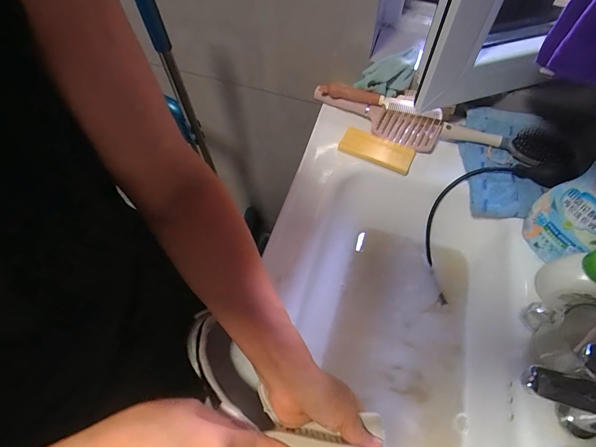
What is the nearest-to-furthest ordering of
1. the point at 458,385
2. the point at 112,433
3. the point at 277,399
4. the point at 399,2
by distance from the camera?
the point at 112,433 < the point at 277,399 < the point at 458,385 < the point at 399,2

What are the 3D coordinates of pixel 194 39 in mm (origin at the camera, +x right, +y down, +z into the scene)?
(-215, -391, 749)

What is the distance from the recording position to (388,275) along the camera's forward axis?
2.014 ft

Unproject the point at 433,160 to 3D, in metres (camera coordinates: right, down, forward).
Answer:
(0.265, -0.121, 0.629)

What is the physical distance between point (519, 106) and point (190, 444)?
778mm

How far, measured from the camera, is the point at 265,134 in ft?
3.270

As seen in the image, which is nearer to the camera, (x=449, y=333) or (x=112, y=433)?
(x=112, y=433)

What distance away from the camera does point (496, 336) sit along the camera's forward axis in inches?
19.69

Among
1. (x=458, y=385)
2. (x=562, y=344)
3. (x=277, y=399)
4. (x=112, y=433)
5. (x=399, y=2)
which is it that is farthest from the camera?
(x=399, y=2)

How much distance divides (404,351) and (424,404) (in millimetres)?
79

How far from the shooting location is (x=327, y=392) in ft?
0.988

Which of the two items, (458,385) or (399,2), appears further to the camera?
(399,2)

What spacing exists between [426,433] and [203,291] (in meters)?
0.397

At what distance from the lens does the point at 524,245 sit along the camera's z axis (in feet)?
1.787

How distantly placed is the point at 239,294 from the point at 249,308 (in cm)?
1.6

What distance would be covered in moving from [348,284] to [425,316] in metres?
0.145

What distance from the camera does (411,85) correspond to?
707 millimetres

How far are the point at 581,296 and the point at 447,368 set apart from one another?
21.7 centimetres

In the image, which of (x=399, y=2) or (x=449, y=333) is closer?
(x=449, y=333)

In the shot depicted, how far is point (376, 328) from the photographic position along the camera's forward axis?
21.98 inches

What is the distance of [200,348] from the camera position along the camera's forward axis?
33.9 centimetres

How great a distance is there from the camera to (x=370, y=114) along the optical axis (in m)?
0.692

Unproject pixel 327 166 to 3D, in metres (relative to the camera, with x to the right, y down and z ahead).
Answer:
(0.061, -0.112, 0.664)
